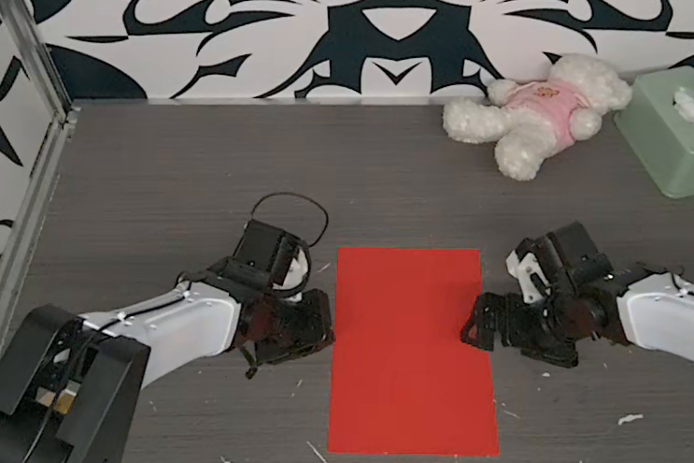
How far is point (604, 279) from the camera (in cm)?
70.6
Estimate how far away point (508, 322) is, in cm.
82.6
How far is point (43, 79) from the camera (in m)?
1.174
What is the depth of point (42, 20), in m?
1.137
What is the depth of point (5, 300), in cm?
102.3
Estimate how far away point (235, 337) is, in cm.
68.3
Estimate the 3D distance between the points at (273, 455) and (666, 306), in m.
0.500
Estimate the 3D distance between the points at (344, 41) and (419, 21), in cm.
12.8
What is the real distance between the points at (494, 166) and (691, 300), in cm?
45.6
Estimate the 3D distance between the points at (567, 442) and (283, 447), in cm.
34.6
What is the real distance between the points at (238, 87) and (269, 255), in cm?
54.6
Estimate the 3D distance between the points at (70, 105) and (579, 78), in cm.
86.9
